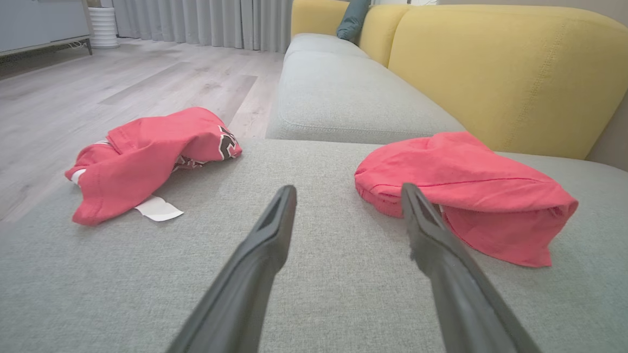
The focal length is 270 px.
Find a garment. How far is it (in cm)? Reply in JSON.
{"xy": [461, 190], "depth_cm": 25.5}
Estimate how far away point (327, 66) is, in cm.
112.6
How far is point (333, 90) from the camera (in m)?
0.81
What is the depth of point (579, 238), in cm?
31.1
